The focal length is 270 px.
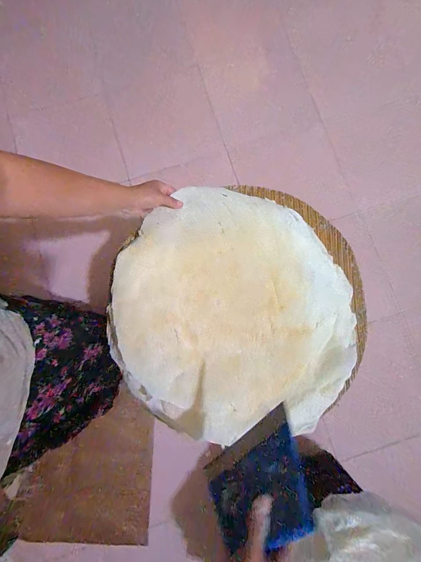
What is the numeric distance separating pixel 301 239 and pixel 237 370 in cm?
32.3

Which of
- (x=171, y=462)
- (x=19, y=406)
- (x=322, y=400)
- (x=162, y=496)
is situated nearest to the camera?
(x=19, y=406)

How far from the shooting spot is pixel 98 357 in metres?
0.802

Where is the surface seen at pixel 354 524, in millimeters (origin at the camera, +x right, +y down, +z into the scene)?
(325, 549, 602)

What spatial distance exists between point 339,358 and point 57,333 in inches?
25.16

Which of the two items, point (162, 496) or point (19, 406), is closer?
point (19, 406)

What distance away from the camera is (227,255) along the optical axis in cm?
63.1

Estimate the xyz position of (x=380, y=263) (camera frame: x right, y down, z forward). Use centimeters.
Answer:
(44.9, -4.6, 70.5)

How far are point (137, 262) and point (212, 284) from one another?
0.601ft

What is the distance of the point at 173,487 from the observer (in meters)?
1.072

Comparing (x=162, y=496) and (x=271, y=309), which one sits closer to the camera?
(x=271, y=309)

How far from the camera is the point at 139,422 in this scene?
1.096 metres

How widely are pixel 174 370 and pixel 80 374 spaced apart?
0.333m

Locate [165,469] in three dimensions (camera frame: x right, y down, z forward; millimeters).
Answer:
(-200, 829, 1173)

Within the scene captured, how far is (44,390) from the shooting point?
61.4 centimetres

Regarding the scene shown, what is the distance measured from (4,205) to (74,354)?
46.1cm

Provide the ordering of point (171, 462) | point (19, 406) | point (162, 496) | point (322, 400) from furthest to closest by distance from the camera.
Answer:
point (171, 462)
point (162, 496)
point (322, 400)
point (19, 406)

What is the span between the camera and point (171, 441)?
4.187ft

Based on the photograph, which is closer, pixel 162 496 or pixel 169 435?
pixel 162 496

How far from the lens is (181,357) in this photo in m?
0.593

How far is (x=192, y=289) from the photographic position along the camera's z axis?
63.5 centimetres

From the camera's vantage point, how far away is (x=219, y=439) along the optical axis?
0.564 m

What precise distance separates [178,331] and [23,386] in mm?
309
